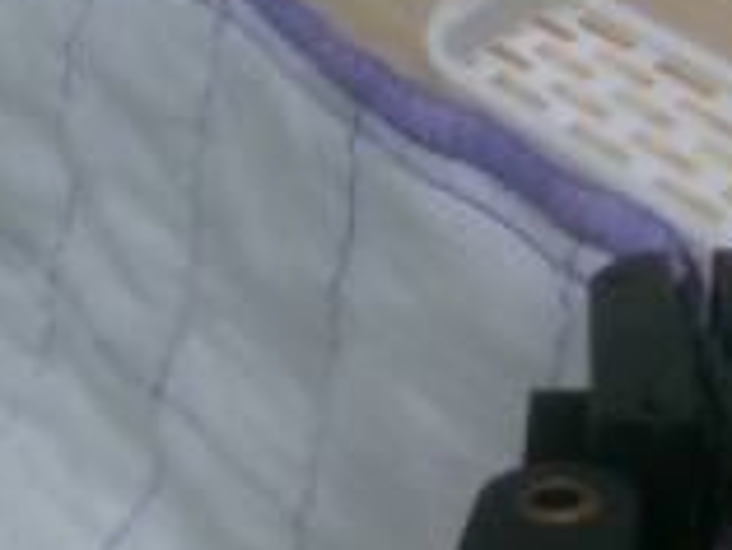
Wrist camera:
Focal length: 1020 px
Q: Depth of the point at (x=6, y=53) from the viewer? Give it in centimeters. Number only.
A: 23.2
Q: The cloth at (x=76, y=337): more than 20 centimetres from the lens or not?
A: Yes
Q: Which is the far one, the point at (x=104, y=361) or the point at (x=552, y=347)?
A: point at (x=104, y=361)
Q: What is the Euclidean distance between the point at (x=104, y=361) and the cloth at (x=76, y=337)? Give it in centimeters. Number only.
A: 1.1
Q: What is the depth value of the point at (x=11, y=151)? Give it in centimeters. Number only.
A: 24.0
